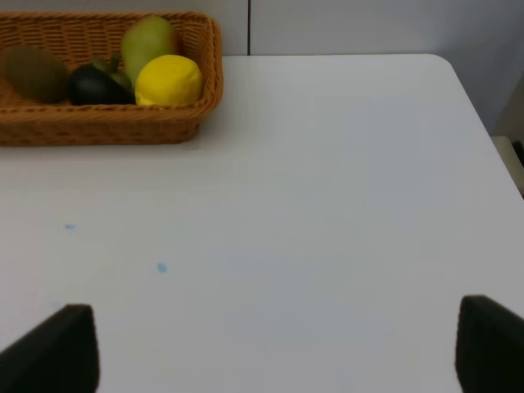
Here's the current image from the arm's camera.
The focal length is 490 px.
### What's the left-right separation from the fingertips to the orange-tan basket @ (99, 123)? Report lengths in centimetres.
left by 16.1 centimetres

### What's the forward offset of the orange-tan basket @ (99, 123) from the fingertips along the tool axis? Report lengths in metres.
0.376 metres

